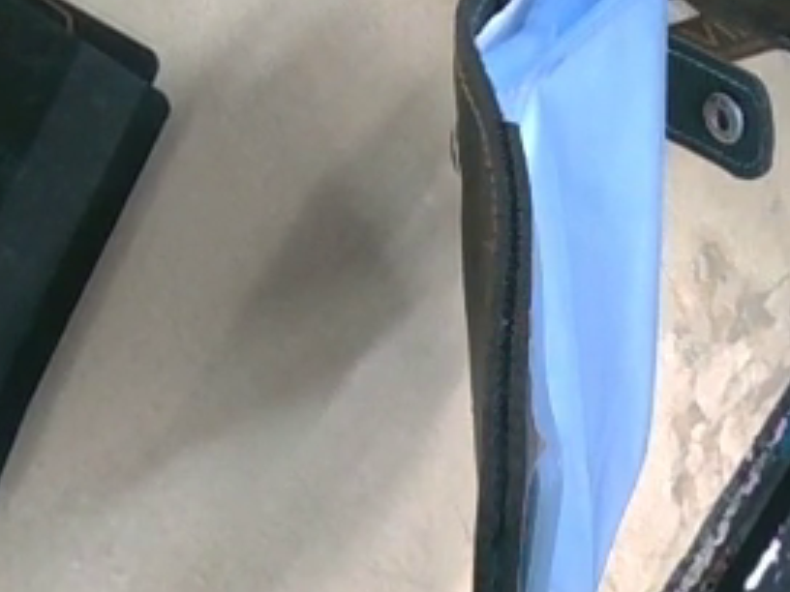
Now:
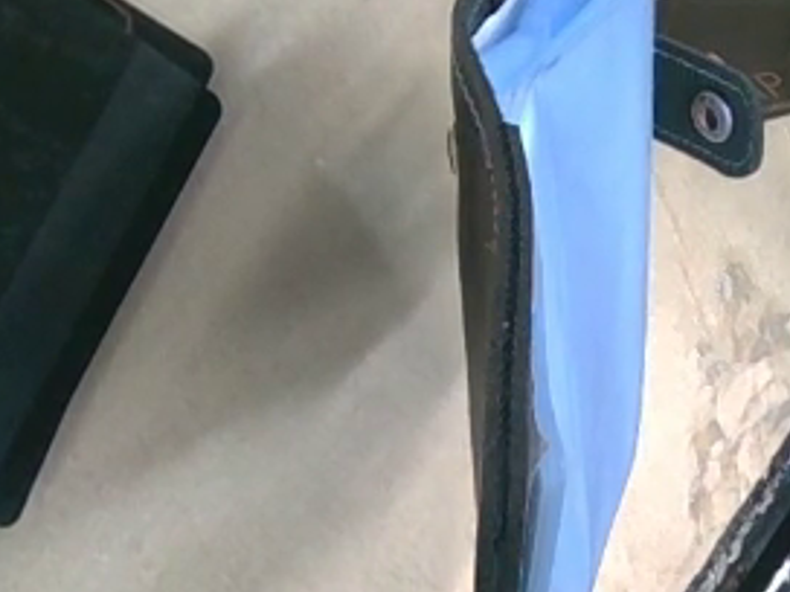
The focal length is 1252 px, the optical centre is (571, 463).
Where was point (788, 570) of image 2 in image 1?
[776, 550]
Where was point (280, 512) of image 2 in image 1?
[252, 512]
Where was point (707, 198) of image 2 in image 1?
[677, 178]
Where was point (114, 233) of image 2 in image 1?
[64, 237]
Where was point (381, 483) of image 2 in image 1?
[355, 479]
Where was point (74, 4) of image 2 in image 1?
[11, 5]
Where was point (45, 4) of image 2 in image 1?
out of view
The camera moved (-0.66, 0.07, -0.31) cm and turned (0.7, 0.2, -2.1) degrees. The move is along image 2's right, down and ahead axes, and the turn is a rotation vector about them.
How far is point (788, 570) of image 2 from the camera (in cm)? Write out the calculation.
Match in image 1: (776, 550)
Lens distortion: small
Corrected for the turn = (776, 550) rotated by (-0.7, -0.2, 2.1) degrees = (768, 573)
Parallax in x = 768 - 788 = -20 px
Pixels from centre = 768 - 571 = 197 px
Depth = (focal length × move right - pixels from centre × move ahead) / parallax = (1252 × (-0.66) - 197 × (-0.31)) / (-20) = (-826.32 - (-61.07)) / (-20) = -765.25 / (-20) = 38.3 cm
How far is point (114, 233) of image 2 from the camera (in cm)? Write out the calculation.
Match in image 1: (64, 237)
Lens distortion: small
Corrected for the turn = (64, 237) rotated by (-0.7, -0.2, 2.1) degrees = (68, 234)
Parallax in x = 68 - 114 = -46 px
Pixels from centre = 68 - 571 = -503 px
Depth = (focal length × move right - pixels from centre × move ahead) / parallax = (1252 × (-0.66) - (-503) × (-0.31)) / (-46) = (-826.32 - 155.93) / (-46) = -982.25 / (-46) = 21.4 cm
